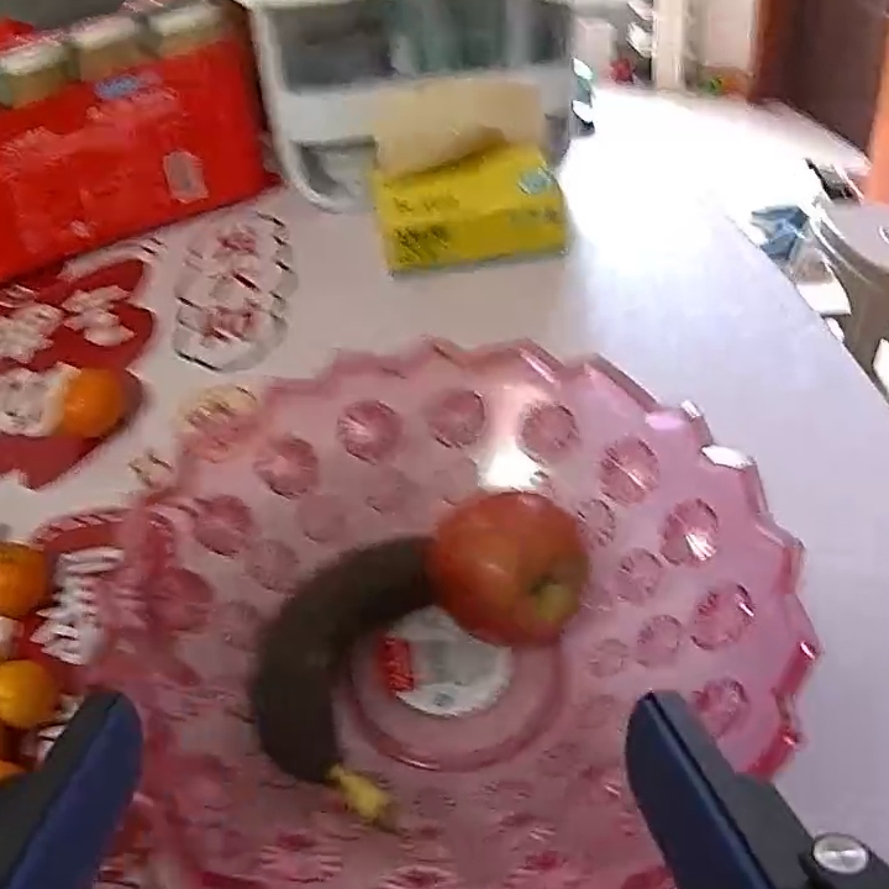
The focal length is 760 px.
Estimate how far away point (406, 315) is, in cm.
49.8
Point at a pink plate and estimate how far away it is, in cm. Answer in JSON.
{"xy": [520, 841], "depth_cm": 24.1}
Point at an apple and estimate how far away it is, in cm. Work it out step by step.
Pixel: (506, 557)
Endpoints: (431, 545), (582, 587)
Size in the image = √((582 − 431)² + (587 − 545)²) = 157 px
Actual size ≈ 6.3 cm
Distance = focal length × actual size / size in the image = 760 × 6.3 / 157 = 30.5 cm
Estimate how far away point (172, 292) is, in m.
0.554
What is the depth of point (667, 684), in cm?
27.4
